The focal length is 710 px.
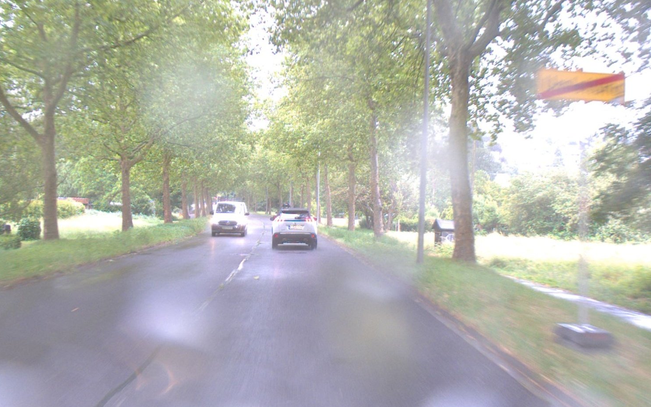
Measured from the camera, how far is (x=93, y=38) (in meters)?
24.5

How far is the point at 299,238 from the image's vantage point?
87.8 feet

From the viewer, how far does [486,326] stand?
29.6ft

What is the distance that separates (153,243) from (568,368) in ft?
75.8

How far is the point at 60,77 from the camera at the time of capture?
28.1 meters

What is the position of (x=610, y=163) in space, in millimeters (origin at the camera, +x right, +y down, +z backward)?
(8670, -1155, -21693)

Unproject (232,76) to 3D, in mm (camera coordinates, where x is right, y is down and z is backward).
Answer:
(-5547, -7169, -42150)

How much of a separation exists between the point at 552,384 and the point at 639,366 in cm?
105

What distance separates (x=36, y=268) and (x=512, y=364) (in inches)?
444

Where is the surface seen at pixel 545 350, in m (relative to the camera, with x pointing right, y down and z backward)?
(2.28, 1.45, -7.37)

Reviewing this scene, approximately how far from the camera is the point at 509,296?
1144 cm

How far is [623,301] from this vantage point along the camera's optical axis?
23007 mm

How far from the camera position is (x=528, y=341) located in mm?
7552

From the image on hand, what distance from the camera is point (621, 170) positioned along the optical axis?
20948mm

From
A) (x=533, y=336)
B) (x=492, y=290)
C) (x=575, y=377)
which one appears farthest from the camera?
(x=492, y=290)

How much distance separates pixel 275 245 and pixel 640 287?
13384mm

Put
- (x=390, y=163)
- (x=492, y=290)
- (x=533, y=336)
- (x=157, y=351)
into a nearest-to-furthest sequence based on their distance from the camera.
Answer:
(x=157, y=351) < (x=533, y=336) < (x=492, y=290) < (x=390, y=163)

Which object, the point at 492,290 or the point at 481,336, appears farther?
the point at 492,290

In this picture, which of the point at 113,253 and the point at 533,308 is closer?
the point at 533,308

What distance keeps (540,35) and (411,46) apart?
2088cm

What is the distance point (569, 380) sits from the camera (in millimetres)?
6218

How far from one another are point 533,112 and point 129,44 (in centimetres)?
2163

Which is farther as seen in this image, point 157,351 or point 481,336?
point 481,336
